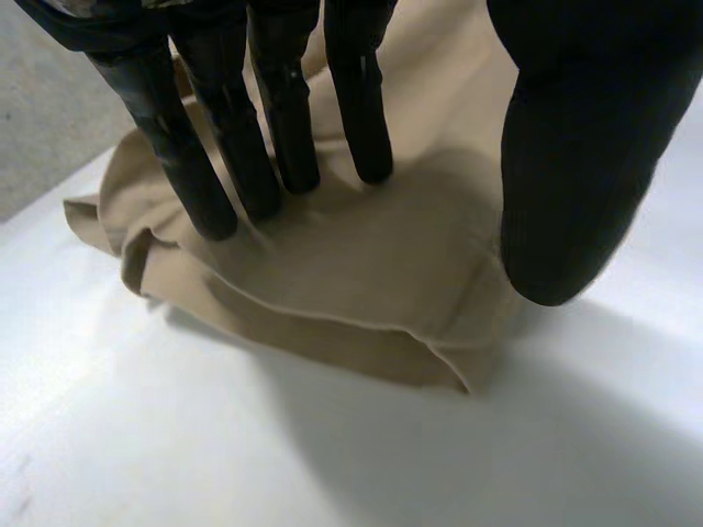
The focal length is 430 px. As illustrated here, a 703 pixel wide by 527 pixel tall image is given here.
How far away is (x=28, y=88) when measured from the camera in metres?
0.57

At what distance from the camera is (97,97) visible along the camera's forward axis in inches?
24.12

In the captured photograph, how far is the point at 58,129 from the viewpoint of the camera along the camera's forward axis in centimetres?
60.1

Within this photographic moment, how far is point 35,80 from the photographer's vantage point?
0.57 m

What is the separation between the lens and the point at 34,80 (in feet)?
1.87

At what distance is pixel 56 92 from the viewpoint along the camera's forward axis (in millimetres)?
587

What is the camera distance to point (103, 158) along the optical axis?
62.0 cm

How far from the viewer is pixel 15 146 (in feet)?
1.91

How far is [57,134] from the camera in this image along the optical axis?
1.977ft
